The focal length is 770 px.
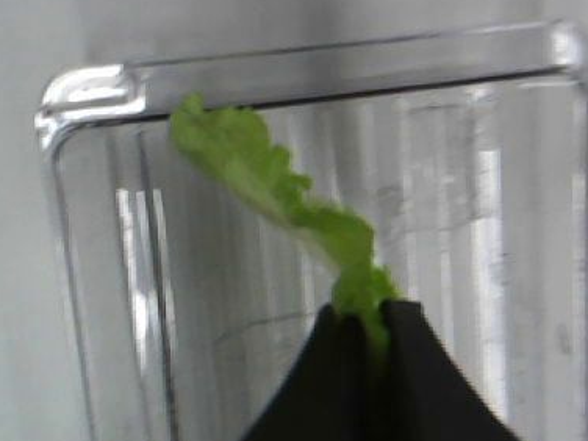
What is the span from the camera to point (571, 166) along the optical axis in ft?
0.807

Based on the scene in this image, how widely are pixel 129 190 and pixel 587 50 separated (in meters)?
0.148

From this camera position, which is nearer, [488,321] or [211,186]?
[211,186]

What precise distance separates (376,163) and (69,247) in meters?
0.093

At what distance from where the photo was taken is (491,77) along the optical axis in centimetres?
23.4

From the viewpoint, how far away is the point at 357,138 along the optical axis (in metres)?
0.234

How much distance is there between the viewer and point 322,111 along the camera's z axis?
0.755 ft

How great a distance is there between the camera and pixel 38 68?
0.217 m

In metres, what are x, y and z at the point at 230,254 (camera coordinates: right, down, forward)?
(-0.019, 0.010, 0.239)

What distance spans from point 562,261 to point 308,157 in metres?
0.094

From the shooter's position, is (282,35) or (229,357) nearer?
(282,35)

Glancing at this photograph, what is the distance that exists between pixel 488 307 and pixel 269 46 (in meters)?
0.111

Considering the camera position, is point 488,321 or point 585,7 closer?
point 585,7

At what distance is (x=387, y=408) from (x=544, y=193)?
166 millimetres

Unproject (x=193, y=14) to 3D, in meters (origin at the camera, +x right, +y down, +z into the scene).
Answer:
(-0.029, -0.058, 0.218)

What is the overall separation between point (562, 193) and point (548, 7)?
0.199 feet

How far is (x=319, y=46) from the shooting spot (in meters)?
0.225

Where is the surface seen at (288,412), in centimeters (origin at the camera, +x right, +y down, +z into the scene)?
(0.0, 2.1, 8.8)

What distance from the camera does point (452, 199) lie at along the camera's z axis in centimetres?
24.3

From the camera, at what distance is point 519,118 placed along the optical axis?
0.783ft

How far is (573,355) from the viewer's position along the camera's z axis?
26.5 centimetres
